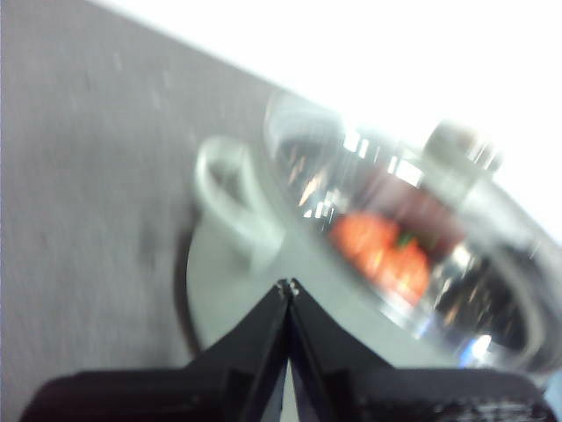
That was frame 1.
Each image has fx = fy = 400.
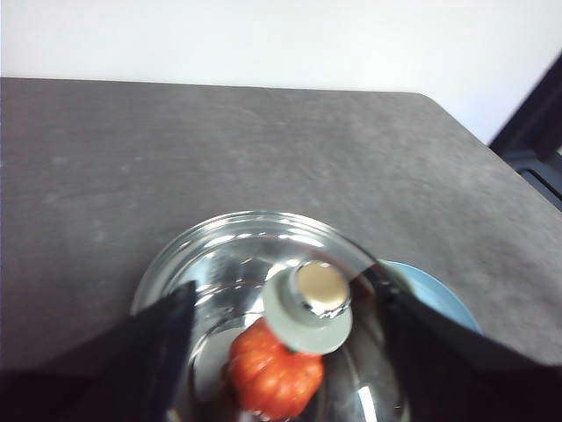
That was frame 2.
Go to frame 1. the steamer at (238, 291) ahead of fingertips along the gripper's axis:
3.2 in
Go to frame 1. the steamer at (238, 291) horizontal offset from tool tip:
left 1.1 in
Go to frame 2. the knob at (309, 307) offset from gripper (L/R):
right 0.6 in
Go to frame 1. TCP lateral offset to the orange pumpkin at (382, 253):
right 2.7 in
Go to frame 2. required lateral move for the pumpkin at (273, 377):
left
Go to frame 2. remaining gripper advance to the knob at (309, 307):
4.1 in
